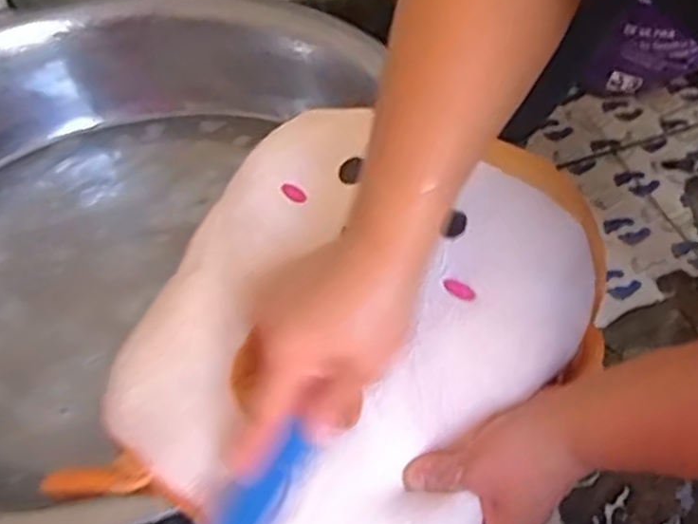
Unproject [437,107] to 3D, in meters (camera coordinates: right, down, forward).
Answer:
(0.043, -0.072, 0.328)

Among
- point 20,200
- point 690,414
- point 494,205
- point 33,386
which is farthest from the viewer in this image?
point 20,200

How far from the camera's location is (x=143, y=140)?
81.9 centimetres

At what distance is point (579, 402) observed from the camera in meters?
0.32

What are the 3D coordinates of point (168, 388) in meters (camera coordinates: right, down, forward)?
(-0.104, 0.078, 0.440)

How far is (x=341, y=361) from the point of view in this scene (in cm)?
34.6

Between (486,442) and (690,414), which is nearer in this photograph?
(690,414)

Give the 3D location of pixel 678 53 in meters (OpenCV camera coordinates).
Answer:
(0.408, -0.260, 0.813)

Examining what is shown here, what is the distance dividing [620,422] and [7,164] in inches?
27.89

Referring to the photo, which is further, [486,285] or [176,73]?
[176,73]

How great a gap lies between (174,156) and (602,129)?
49.8 cm

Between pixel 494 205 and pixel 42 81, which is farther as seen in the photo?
pixel 42 81

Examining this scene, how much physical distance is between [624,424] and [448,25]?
7.85 inches

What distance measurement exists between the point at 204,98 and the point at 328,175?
388mm

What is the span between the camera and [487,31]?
31.5 centimetres

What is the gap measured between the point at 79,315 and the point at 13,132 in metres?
0.23

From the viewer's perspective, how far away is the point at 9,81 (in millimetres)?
787

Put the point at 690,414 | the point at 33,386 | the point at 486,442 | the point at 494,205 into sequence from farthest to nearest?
the point at 33,386 → the point at 494,205 → the point at 486,442 → the point at 690,414

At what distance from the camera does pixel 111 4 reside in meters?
0.78

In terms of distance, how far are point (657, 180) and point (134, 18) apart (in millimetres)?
585

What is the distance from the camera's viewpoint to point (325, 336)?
0.34 meters

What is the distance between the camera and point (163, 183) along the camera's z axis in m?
0.76

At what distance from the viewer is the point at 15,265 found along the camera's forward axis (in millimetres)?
709
